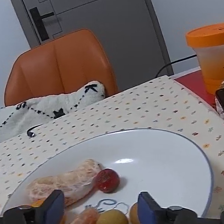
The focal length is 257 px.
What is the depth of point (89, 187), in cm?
27.6
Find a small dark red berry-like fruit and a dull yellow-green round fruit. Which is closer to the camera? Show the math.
Small dark red berry-like fruit: at (107, 180), depth ≈ 26.5 cm
Dull yellow-green round fruit: at (111, 222), depth ≈ 20.2 cm
Depths: 20.2 < 26.5
Answer: dull yellow-green round fruit
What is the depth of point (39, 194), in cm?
26.5
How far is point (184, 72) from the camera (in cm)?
55.9
